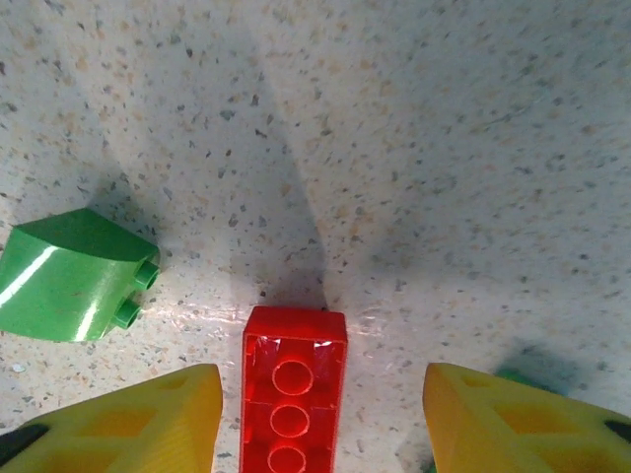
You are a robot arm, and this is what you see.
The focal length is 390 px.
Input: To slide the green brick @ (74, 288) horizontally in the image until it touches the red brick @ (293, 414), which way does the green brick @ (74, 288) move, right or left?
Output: right
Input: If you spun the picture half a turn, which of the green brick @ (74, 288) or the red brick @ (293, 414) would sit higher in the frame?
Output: the red brick
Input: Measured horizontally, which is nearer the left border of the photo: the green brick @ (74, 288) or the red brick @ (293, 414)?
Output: the green brick
